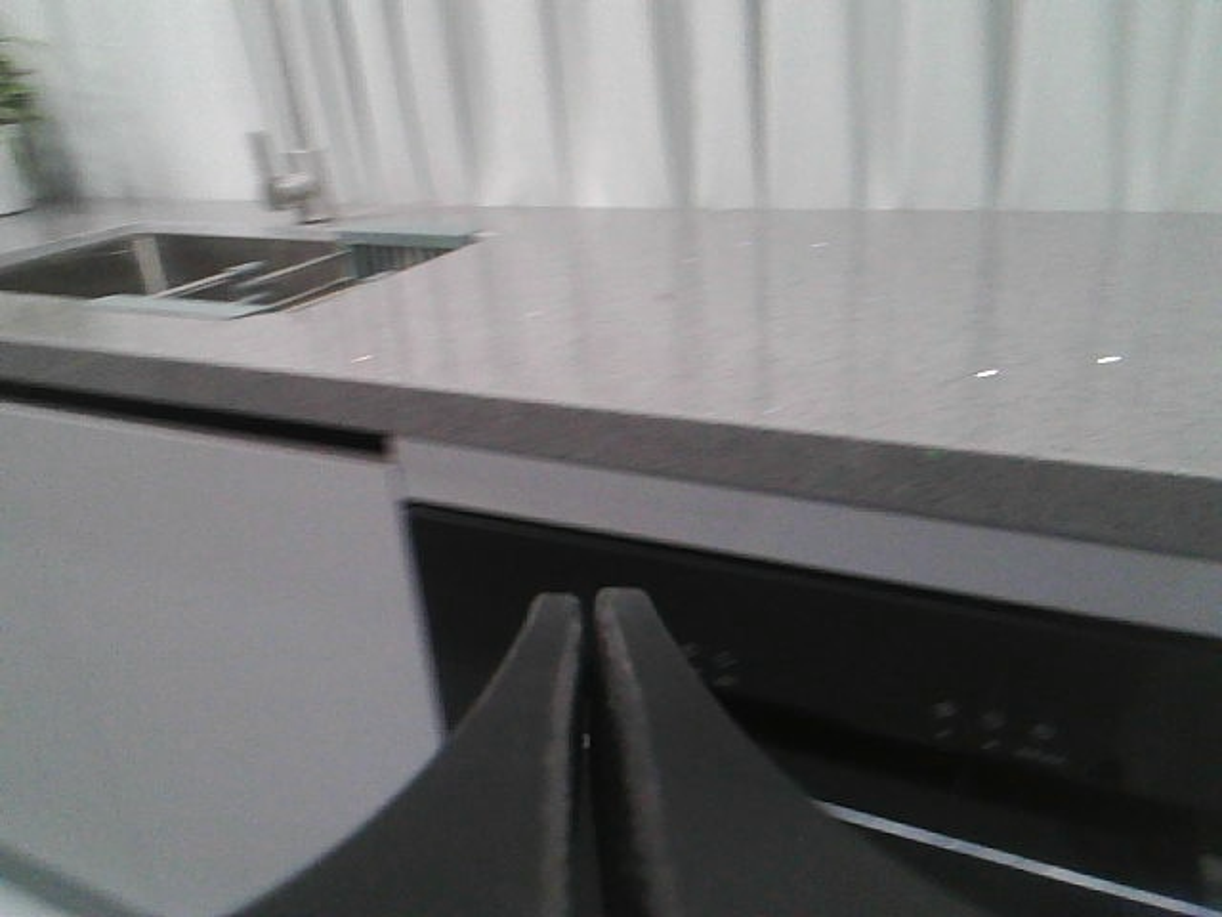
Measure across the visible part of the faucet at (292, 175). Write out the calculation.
Actual span ≈ 9.2 cm
Opposite edges: (262, 182), (323, 169)
Span in pixels = √((323 − 262)² + (182 − 169)²) = 62 px
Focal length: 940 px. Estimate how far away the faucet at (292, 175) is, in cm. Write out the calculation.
Distance from the camera = focal length × actual span / span in pixels = 940 × 9.2 / 62 = 139.5 cm
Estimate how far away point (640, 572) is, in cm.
61.4
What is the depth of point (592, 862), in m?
0.183
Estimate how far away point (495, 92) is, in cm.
124.6
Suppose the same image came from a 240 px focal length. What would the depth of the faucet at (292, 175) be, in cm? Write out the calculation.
Distance from the camera = focal length × actual span / span in pixels = 240 × 9.2 / 62 = 35.6 cm
